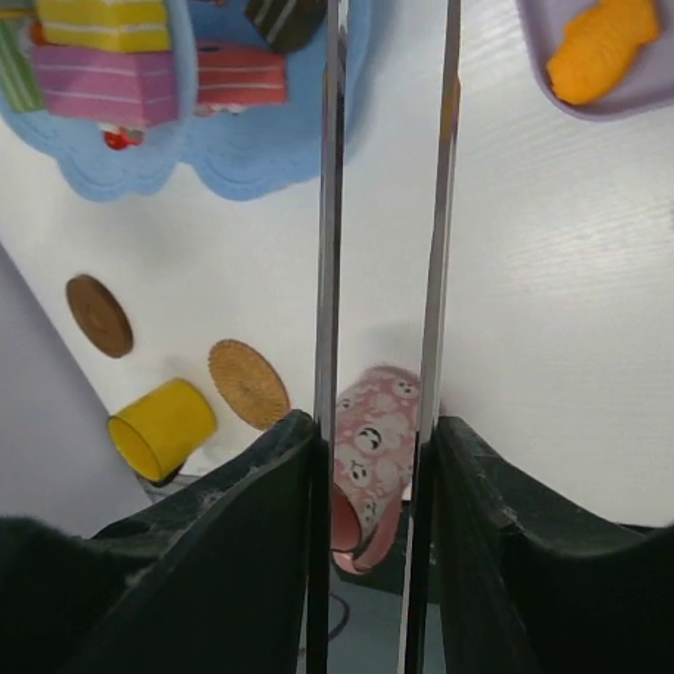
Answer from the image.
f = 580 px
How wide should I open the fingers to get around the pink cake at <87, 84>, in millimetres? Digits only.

33

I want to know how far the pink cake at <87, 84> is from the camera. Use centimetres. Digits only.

27.5

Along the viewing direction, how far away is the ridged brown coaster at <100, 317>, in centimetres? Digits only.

68.4

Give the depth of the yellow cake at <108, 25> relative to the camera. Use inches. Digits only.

10.0

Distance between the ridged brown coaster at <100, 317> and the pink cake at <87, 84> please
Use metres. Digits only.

0.462

